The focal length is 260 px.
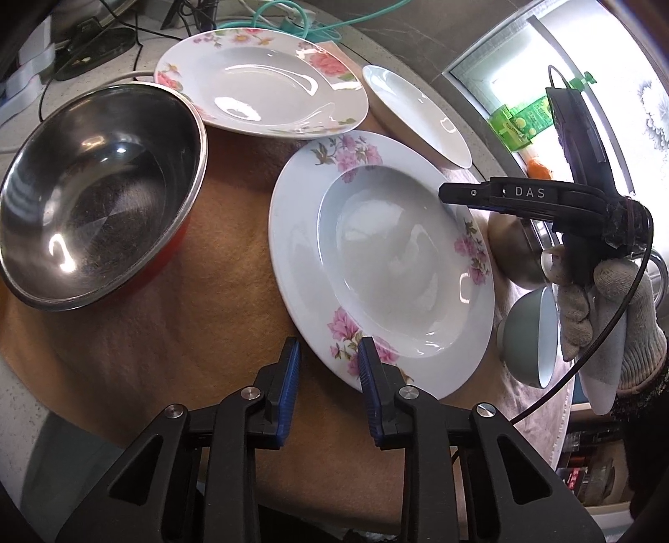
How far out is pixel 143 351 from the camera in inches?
3.91

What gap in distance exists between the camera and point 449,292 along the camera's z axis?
195 millimetres

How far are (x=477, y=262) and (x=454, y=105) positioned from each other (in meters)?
0.387

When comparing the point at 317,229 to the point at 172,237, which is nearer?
the point at 172,237

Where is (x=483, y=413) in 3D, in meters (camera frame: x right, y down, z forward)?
(0.048, 0.043, 0.062)

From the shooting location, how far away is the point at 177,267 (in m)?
0.119

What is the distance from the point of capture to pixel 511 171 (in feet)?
1.335

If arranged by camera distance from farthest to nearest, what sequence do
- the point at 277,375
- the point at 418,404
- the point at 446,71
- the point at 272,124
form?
the point at 446,71 → the point at 272,124 → the point at 277,375 → the point at 418,404

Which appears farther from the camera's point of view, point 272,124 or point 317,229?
point 272,124

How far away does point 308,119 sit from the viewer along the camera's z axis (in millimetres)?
176

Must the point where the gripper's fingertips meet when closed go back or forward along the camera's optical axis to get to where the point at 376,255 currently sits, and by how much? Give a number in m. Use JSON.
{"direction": "forward", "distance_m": 0.043}

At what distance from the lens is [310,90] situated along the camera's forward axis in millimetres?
193

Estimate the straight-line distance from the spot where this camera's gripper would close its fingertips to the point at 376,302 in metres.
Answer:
0.047

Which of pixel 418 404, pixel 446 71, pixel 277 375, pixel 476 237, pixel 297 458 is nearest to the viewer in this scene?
pixel 418 404

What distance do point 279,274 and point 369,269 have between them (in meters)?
0.070

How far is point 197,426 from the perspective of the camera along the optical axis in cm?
6.4

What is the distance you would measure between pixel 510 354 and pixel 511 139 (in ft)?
1.388

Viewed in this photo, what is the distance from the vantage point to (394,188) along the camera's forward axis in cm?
19.5

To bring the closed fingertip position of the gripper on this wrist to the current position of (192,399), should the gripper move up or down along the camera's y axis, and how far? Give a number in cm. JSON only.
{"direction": "down", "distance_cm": 2.6}

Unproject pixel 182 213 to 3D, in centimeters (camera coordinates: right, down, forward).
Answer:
(-5.0, -2.2, 7.6)

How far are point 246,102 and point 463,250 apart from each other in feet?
0.734

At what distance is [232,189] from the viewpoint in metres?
0.145

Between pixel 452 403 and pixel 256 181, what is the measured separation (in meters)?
0.225

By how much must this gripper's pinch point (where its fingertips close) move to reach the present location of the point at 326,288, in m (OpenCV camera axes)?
(-0.001, -0.029, 0.003)

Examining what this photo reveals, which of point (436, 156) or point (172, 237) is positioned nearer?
point (172, 237)

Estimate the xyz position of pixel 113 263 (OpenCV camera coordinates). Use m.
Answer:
(-0.105, -0.007, 0.093)

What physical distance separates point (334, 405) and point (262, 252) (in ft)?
0.324
